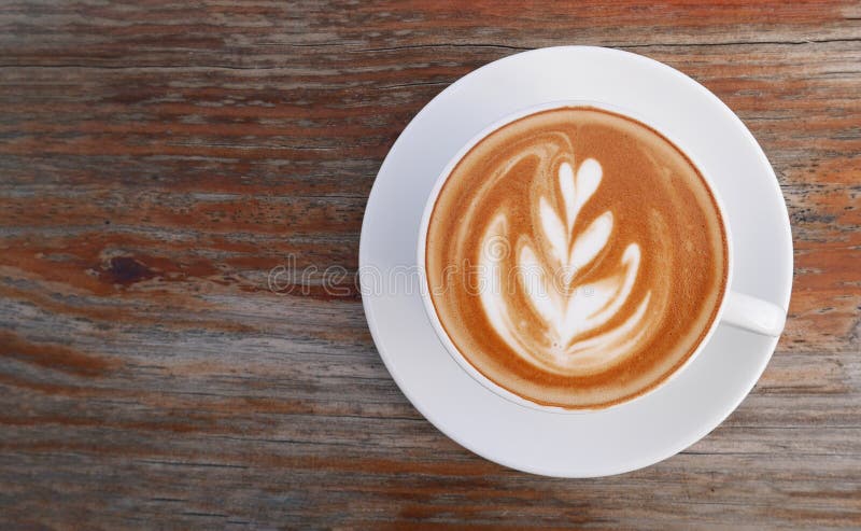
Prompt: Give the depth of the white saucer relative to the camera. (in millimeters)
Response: ~344 millimeters

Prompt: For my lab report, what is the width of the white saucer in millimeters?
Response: ~159 millimeters

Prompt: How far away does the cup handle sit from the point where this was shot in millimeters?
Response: ~303 millimeters

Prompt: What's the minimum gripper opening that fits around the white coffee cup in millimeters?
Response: ~102 millimeters

